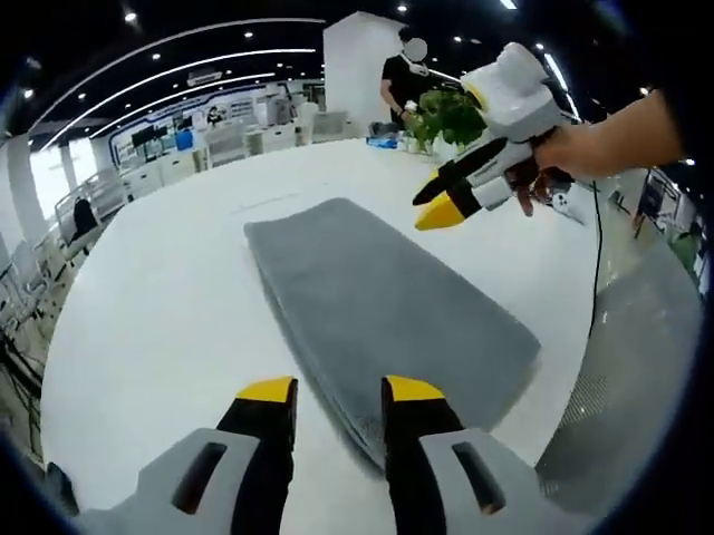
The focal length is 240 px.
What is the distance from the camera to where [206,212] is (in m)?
0.44

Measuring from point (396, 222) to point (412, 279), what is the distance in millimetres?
140

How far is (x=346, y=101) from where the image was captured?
2.89m

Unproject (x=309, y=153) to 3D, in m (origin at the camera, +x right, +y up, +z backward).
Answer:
(-0.159, 0.465, -0.841)

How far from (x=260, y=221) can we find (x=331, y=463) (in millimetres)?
372

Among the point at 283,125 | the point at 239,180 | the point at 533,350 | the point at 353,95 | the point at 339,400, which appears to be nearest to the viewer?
the point at 339,400

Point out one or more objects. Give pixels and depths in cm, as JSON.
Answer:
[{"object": "folded grey towel", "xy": [379, 307], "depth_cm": 23.1}]

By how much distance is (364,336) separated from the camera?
205 mm

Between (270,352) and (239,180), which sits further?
(239,180)

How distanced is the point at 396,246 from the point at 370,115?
10.299 feet

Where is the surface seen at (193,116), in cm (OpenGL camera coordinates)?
(-380.6, 377.3, -386.4)

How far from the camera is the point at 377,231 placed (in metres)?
0.35

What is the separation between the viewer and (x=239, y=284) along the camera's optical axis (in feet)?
0.85

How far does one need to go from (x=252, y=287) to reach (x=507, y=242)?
15.25 inches

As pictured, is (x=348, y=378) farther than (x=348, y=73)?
No

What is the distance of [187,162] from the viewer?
1.86 meters

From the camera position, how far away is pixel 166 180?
180.0 centimetres

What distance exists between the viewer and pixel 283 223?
373mm
